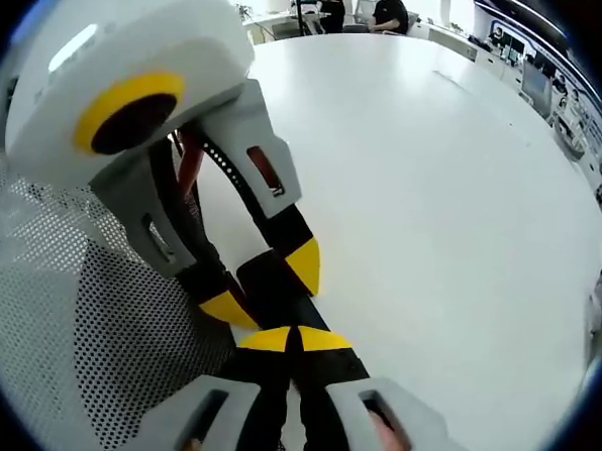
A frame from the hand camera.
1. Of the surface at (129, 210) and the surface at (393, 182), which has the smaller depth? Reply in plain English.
The surface at (129, 210) is closest.
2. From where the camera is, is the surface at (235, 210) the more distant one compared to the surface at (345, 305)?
Yes.
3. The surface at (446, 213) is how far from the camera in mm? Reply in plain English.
It's roughly 171 millimeters from the lens.
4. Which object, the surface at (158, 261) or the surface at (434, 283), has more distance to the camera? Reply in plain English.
The surface at (434, 283) is the farther one.
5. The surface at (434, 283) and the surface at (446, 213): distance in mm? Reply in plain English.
Straight line: 73 millimeters.
